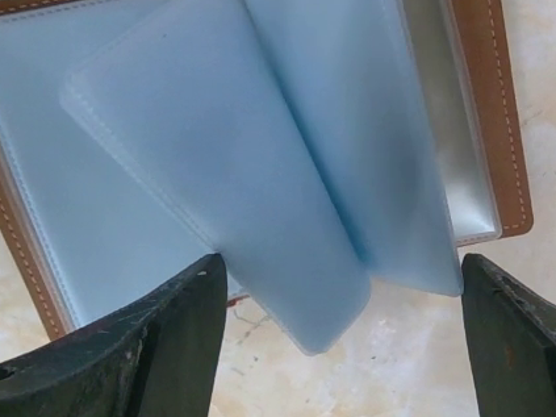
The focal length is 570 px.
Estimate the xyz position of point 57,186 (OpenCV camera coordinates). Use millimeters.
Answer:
(-58, -6, 162)

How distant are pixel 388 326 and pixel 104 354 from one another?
0.431ft

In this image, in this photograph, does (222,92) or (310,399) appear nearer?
(222,92)

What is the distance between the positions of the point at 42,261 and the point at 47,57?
2.20 inches

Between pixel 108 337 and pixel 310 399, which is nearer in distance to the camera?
pixel 108 337

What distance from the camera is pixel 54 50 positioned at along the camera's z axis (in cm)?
15.4

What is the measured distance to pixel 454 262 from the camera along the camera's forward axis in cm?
14.8

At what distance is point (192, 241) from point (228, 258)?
0.073 feet

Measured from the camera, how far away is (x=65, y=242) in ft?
0.545

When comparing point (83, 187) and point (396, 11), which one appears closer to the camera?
point (396, 11)

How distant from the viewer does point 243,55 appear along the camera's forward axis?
0.143 m

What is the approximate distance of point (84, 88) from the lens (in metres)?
0.134

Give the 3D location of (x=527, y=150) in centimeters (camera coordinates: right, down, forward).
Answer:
(8.3, -1.9, 17.8)

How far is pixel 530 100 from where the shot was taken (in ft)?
0.569

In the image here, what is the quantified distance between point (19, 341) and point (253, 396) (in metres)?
0.082

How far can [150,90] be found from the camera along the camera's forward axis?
137 mm

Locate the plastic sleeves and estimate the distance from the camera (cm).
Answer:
(235, 130), 14.4 cm

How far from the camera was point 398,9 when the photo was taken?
0.130 metres
